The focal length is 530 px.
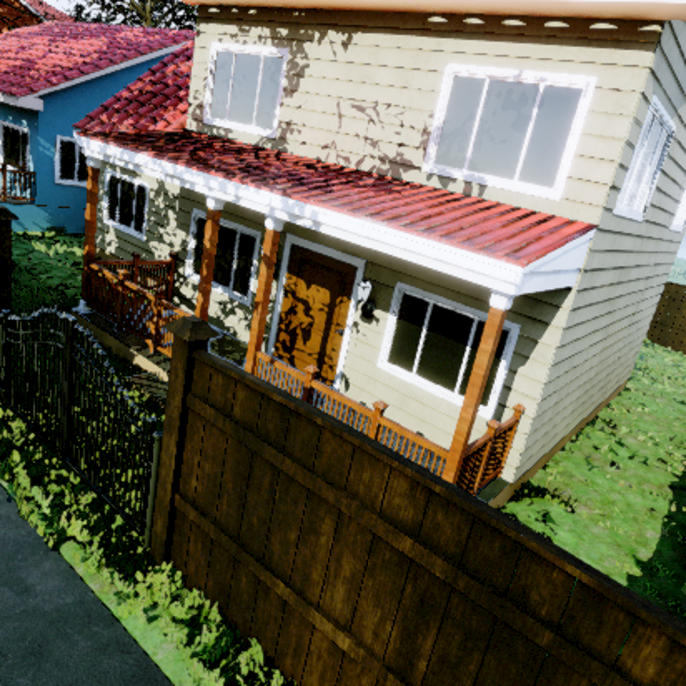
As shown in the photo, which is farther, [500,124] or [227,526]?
[500,124]

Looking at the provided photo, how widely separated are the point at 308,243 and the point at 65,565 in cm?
559

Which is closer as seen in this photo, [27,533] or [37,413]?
[27,533]

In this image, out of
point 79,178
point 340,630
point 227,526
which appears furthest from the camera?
point 79,178

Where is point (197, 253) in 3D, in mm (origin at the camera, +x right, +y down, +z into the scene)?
(-2885, -1794, 10907)

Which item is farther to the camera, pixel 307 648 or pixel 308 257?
pixel 308 257

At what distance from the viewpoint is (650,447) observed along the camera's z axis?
10078 mm

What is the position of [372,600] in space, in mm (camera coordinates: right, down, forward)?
(213, 1768, 3692)

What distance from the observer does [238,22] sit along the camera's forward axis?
926 cm

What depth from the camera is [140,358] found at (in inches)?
350

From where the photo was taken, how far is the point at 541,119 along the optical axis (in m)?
6.29

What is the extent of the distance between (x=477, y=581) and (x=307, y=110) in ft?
25.0

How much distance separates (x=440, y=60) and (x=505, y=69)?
97 cm

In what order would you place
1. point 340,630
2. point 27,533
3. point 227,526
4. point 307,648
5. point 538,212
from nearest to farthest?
1. point 340,630
2. point 307,648
3. point 227,526
4. point 27,533
5. point 538,212

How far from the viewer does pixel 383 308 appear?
8.11 m

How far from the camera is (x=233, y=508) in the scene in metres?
4.55

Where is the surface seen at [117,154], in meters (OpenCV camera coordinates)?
(-3.45, -2.92, 8.45)

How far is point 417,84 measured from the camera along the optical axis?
7241 mm

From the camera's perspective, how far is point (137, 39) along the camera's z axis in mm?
18398

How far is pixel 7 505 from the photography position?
19.2ft

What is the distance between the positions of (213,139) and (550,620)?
9.23 metres

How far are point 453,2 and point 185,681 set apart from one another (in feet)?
24.9

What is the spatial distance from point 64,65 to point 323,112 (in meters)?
12.6
